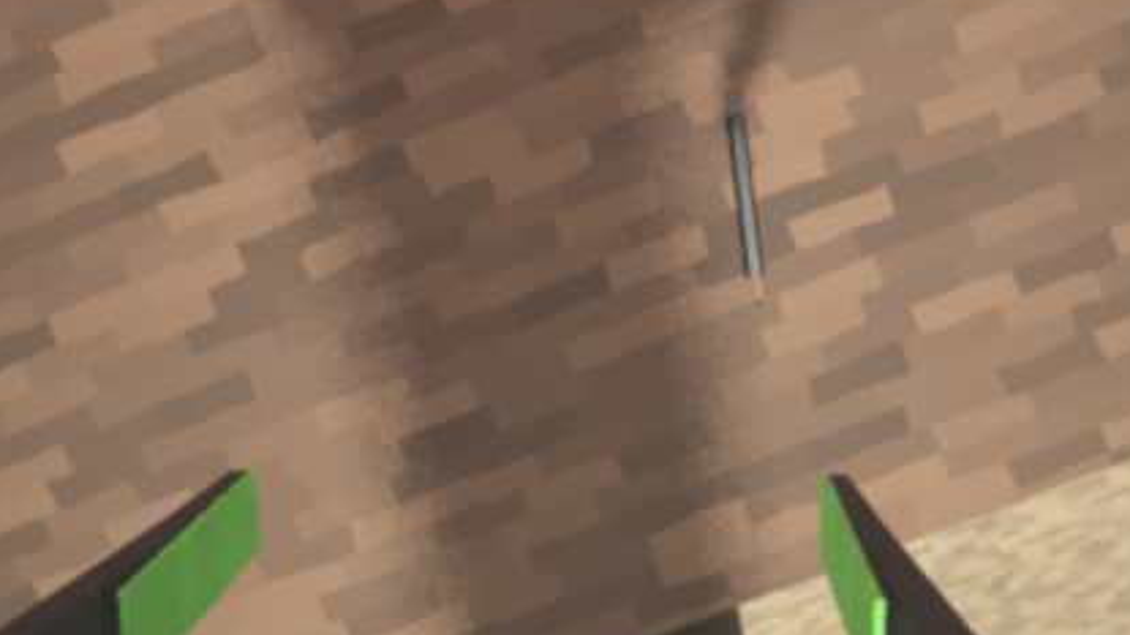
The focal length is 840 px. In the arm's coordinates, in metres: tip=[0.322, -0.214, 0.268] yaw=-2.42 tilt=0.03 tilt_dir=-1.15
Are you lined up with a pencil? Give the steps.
Pencil: at (744, 192)
Going straight down, the gripper lands at: (604, 278)
Gap right in the picture ≈ 0.064 m
Gap up in the picture ≈ 0.041 m
Picture right, in the arm's axes = (cos(yaw), sin(yaw)) = (cos(-2.42), sin(-2.42)) = (-0.751, -0.661)
Picture up, in the arm's axes = (-sin(yaw), cos(yaw)) = (0.661, -0.751)
Move = gap right * picture right + gap up * picture up = 0.064 * (-0.751, -0.661) + 0.041 * (0.661, -0.751) = (-0.021, -0.073) m
Goal = tip + move = (0.322, -0.214) + (-0.021, -0.073) = (0.301, -0.287) m
Distance to move = sqrt((-0.021)^2 + (-0.073)^2) = 0.076 m
Lined up (within 0.02 m)? 0.076 >= 0.02, so no
